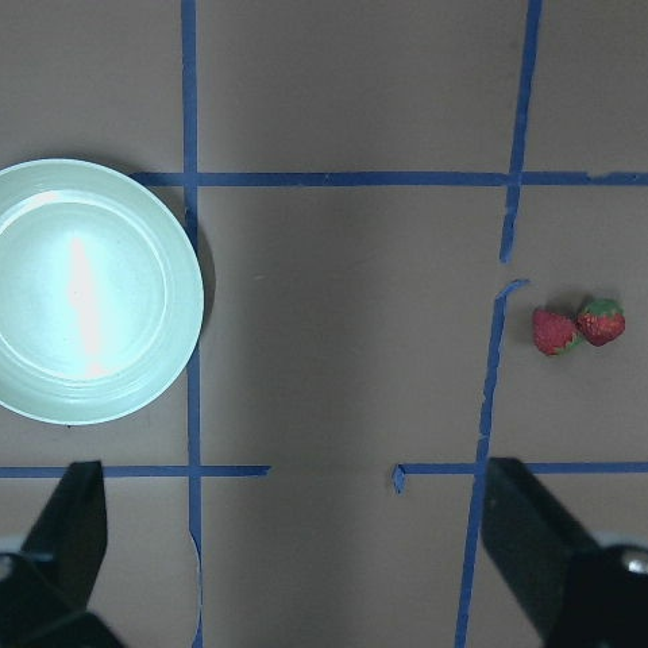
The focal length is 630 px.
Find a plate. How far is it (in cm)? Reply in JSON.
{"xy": [66, 286], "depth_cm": 47.6}
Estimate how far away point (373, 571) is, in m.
0.55
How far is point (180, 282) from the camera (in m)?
0.47
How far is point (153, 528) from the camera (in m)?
0.54
